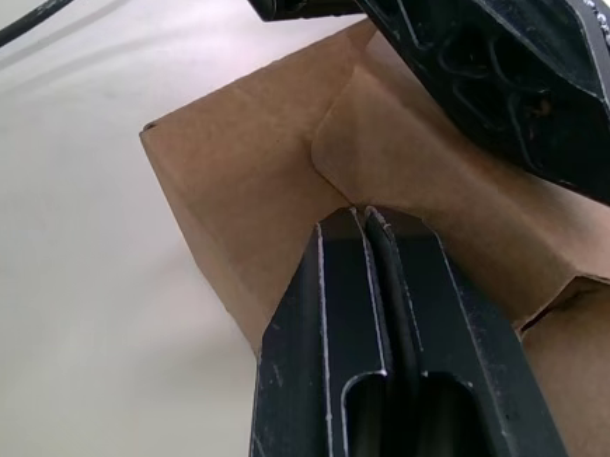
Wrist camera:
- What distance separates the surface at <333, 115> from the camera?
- About 4.3 inches.
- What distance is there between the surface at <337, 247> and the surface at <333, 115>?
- About 1.5 inches.
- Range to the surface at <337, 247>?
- About 3.2 inches.
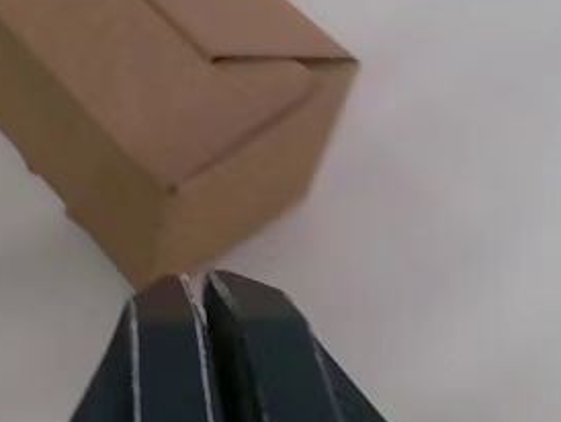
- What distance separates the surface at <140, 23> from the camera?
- About 7.9 inches.
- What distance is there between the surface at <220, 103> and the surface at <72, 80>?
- About 1.4 inches.
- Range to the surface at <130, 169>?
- About 7.2 inches.
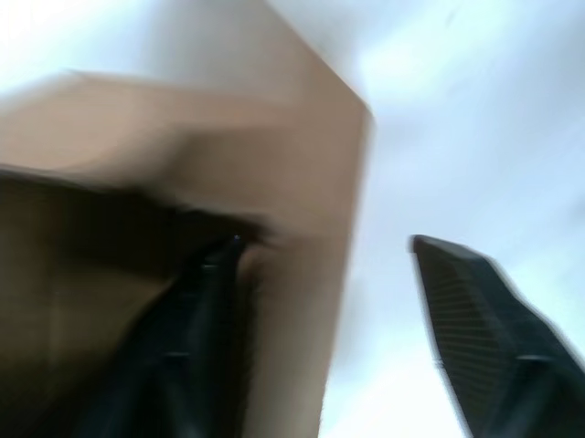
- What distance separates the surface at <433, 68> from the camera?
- About 5.0 inches.
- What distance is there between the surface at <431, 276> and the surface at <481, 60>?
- About 3.5 inches.
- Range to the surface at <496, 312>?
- About 2.5 inches.
